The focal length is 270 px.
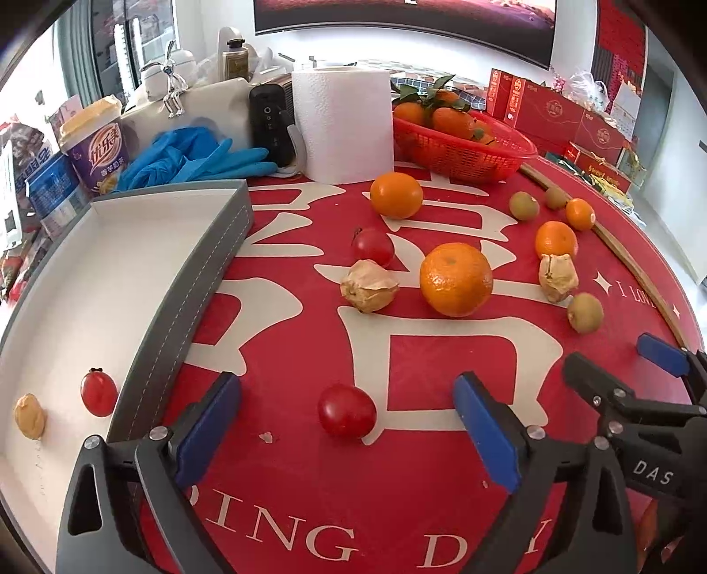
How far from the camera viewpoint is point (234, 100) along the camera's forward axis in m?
0.178

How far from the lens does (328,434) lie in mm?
103

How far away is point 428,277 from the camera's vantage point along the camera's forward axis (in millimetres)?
124

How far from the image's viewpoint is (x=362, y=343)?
5.08 inches

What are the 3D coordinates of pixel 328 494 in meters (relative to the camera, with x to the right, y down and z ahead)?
(-0.007, 0.076, 0.088)

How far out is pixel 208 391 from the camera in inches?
3.59

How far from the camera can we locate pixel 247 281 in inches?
6.00

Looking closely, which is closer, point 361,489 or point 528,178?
point 361,489

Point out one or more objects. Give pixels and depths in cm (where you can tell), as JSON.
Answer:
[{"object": "red cherry tomato", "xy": [347, 411], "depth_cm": 9.3}, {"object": "small tan fruit", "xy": [29, 416]}, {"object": "paper roll", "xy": [343, 124], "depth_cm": 17.3}, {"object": "grey-rimmed white tray", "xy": [212, 265], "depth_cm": 13.8}]

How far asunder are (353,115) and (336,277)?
0.126 meters

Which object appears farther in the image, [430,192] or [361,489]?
[430,192]

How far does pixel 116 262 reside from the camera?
16.2 centimetres

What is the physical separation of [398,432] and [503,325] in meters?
0.084

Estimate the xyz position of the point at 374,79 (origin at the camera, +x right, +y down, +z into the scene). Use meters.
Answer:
(0.020, -0.164, 0.149)

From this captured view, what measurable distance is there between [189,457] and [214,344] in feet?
0.242

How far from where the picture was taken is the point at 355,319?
13.7 cm

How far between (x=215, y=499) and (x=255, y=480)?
2.2cm

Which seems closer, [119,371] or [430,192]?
[119,371]
